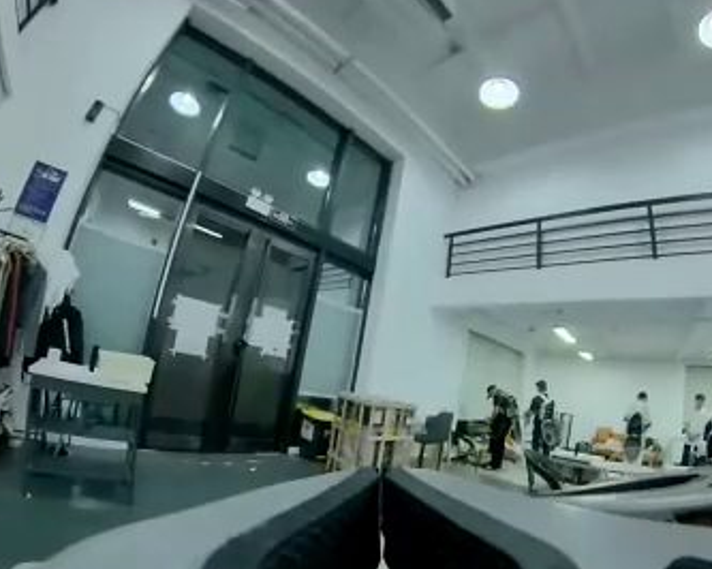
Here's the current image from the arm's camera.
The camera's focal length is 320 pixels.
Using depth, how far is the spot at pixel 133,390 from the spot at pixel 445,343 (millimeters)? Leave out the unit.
4425
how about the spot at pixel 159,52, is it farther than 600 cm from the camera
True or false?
False.
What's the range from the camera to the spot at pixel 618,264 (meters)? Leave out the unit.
3.190
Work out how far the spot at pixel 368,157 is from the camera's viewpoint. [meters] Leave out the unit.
4.903
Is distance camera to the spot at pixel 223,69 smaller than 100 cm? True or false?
False.
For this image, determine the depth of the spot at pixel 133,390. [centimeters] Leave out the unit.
165.4
